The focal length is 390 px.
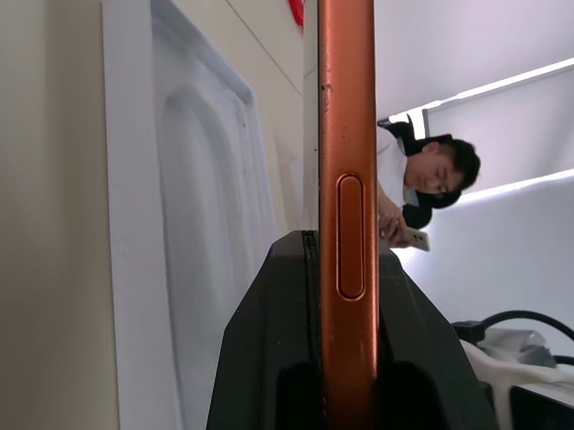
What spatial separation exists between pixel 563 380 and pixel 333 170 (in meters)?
0.169

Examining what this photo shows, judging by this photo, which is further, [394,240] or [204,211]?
[394,240]

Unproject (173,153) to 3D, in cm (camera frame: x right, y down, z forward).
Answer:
(-4.7, -2.5, 15.9)

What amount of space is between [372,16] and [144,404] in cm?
11.5

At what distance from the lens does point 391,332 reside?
6.3 cm

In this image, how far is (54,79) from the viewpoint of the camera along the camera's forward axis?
0.371ft

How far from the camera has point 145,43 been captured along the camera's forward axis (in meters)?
0.145

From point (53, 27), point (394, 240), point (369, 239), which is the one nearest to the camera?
point (369, 239)

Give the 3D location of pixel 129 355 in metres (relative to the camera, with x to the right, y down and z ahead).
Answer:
(-0.045, 0.041, 0.112)

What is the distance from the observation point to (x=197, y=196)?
171 mm

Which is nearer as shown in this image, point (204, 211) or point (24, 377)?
point (24, 377)

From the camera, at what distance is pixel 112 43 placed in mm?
139

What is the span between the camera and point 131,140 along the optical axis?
0.135 m

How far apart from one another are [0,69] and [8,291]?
0.056 m

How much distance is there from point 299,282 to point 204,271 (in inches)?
3.77

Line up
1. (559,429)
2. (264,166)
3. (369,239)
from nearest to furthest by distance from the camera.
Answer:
(369,239) < (559,429) < (264,166)

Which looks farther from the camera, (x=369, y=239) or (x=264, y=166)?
(x=264, y=166)

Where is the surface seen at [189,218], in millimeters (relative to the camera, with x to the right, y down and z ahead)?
(-40, 1, 160)

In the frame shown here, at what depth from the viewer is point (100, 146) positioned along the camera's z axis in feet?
0.403

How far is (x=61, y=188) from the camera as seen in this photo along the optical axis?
4.17 inches

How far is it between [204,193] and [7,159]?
90 millimetres

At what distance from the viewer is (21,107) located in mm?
100

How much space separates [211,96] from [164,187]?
8.4cm
